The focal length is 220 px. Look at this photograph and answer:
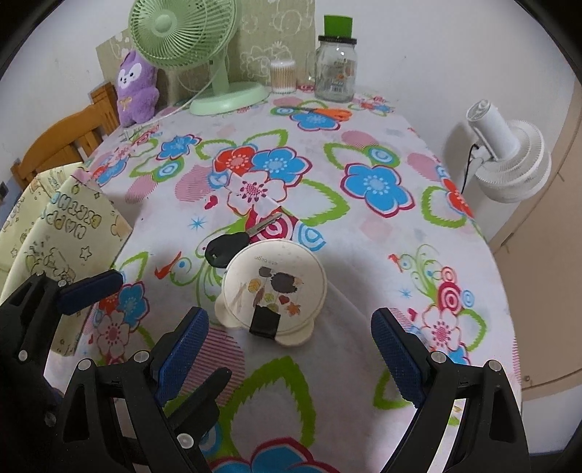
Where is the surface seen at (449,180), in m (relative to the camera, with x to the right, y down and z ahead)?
(0.210, -0.091, 0.230)

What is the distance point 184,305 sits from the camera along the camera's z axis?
6.03 inches

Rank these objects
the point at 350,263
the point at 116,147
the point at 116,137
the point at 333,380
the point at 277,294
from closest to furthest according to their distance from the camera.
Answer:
1. the point at 333,380
2. the point at 277,294
3. the point at 350,263
4. the point at 116,147
5. the point at 116,137

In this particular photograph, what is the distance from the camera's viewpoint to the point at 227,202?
0.210 m

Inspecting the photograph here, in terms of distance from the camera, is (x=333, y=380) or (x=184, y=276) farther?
(x=184, y=276)

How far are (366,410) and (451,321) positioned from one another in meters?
0.095

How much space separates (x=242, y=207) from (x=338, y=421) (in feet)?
0.628

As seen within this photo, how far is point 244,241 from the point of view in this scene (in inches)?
7.08

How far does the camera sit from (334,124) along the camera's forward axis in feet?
0.981

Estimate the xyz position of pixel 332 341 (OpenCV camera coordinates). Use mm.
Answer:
(28, 60, 137)

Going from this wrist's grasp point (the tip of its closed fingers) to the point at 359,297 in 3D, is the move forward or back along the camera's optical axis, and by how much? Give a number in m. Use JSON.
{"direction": "forward", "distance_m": 0.024}

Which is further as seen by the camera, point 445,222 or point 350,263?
point 445,222

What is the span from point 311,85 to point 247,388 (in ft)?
1.912

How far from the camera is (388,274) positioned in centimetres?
16.2

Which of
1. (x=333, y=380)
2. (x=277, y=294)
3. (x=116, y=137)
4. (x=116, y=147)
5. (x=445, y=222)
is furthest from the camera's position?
(x=116, y=137)

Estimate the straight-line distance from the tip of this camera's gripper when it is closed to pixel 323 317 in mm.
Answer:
30

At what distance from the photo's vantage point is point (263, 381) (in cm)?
12.4

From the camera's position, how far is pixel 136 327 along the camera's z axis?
14.2 centimetres

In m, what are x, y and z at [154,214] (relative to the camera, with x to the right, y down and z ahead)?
(-0.145, -0.038, 0.208)

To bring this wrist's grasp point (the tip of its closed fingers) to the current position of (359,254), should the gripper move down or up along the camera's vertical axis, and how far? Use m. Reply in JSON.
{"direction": "up", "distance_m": 0.033}

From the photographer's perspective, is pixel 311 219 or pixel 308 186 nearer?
pixel 311 219

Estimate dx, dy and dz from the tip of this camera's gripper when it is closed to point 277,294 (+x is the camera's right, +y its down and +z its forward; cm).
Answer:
(-0.9, -0.6, 1.8)

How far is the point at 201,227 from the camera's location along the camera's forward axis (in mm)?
194

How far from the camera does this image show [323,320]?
0.477ft

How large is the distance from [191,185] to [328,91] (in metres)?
0.316

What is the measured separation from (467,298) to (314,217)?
0.157 metres

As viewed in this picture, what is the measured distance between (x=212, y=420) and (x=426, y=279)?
6.91 inches
